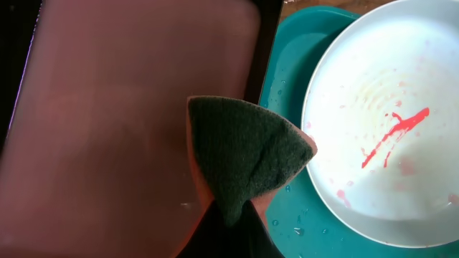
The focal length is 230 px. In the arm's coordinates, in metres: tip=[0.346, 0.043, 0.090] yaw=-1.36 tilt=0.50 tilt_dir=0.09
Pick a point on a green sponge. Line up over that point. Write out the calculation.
Green sponge: pixel (252, 151)
Where the gripper would land: (221, 176)
Gap right in the image ≈ 0.010 m
Gap up in the image ≈ 0.026 m
Image right, in the arm's axes = (cos(yaw), sin(yaw)) = (cos(-1.36), sin(-1.36)) = (0.209, -0.978)
Image up, in the arm's axes = (-sin(yaw), cos(yaw)) = (0.978, 0.209)
Move = gap right · image right + gap up · image up = 0.010 · (0.209, -0.978) + 0.026 · (0.978, 0.209) = (0.028, -0.004) m
Target = tip + move = (0.346, 0.043) + (0.028, -0.004) = (0.374, 0.039) m
Distance to move = √(0.028² + (-0.004)²) = 0.028 m
Lined up before moving (within 0.02 m)? 0.028 ≥ 0.02, so no
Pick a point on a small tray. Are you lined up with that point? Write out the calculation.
Small tray: pixel (310, 235)
Where the gripper would land: (221, 176)
Gap right in the image ≈ 0.075 m
Gap up in the image ≈ -0.049 m
Image right, in the arm's axes = (cos(yaw), sin(yaw)) = (cos(-1.36), sin(-1.36)) = (0.209, -0.978)
Image up, in the arm's axes = (-sin(yaw), cos(yaw)) = (0.978, 0.209)
Move = gap right · image right + gap up · image up = 0.075 · (0.209, -0.978) + (-0.049) · (0.978, 0.209) = (-0.032, -0.084) m
Target = tip + move = (0.346, 0.043) + (-0.032, -0.084) = (0.314, -0.041) m
Distance to move = √((-0.032)² + (-0.084)²) = 0.090 m
Lined up (within 0.02 m)? 0.090 ≥ 0.02, so no
